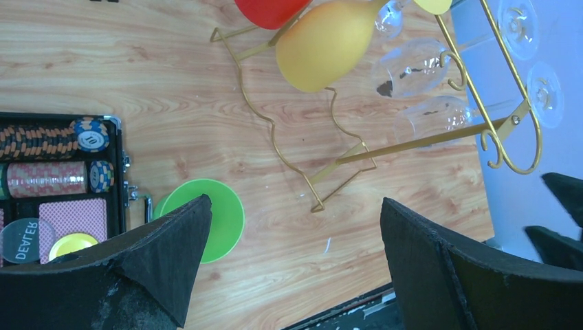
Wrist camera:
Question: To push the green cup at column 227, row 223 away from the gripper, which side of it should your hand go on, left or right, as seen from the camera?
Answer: right

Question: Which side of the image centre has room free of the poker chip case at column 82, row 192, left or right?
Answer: right

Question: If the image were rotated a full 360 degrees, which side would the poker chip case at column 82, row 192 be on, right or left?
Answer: left

